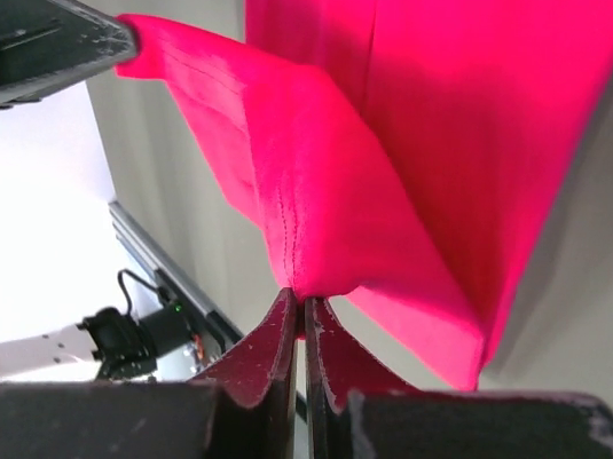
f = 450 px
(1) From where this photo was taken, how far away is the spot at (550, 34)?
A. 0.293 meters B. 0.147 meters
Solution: B
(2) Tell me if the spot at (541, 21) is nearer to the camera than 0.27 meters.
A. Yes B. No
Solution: A
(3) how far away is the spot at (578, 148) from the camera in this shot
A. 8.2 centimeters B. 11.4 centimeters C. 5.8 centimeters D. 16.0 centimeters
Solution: D
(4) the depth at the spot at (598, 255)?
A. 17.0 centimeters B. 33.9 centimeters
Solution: A
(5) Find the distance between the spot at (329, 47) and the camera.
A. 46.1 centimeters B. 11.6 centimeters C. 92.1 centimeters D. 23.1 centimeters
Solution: D
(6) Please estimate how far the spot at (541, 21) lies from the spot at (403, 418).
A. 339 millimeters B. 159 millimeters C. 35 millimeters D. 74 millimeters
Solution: B
